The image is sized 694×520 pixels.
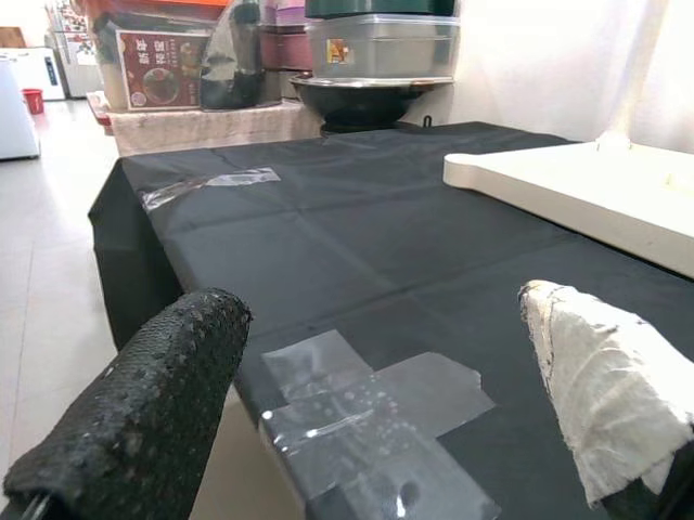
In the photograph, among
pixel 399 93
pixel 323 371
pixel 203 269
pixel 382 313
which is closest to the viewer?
pixel 323 371

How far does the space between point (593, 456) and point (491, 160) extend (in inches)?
22.77

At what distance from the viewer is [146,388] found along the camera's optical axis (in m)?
0.065

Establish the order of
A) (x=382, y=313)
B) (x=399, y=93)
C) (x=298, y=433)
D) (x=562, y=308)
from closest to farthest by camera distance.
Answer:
1. (x=562, y=308)
2. (x=298, y=433)
3. (x=382, y=313)
4. (x=399, y=93)

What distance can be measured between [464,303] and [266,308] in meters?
0.150

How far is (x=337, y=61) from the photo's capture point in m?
1.080

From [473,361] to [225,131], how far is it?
1.104m

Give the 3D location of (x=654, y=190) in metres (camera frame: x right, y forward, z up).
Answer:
(0.368, 0.542, 0.085)

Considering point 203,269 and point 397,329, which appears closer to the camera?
point 397,329

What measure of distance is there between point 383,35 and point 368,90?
12.1cm

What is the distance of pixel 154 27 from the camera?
106.5 cm

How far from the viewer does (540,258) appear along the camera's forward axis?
41.1 cm

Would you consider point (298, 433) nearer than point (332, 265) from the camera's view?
Yes

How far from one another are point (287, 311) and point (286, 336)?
0.098 feet

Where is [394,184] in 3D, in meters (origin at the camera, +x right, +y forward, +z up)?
(0.053, 0.598, 0.101)

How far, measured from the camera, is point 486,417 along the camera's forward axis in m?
0.235

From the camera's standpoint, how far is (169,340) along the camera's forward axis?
2.90 inches

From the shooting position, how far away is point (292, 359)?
10.91 inches

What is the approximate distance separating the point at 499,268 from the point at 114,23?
109.6 centimetres

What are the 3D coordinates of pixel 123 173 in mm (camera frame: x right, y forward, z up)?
(-359, 674, 132)

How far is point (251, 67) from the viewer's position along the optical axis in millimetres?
1232

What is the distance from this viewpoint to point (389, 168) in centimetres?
66.8

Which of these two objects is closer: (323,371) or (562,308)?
(562,308)
